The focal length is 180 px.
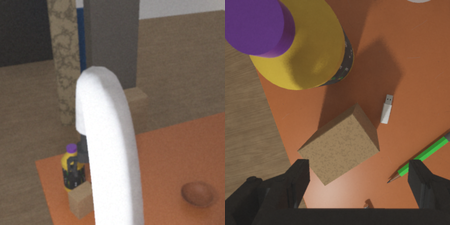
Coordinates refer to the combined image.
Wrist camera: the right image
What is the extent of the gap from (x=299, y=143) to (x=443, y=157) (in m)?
0.204

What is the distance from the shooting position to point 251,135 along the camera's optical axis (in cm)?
117.4

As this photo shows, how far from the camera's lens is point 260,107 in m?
1.130

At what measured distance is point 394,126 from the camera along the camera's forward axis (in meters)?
0.244

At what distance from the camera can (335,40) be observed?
0.125 meters

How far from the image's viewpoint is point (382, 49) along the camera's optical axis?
228 millimetres

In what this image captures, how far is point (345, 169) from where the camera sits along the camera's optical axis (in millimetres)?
186

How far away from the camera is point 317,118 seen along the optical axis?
0.852ft

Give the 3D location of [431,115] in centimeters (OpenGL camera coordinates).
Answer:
(12.6, -0.3, -23.3)

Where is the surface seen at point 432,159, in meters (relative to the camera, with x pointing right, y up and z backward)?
(0.133, -0.067, -0.244)

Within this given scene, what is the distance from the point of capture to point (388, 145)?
0.822ft
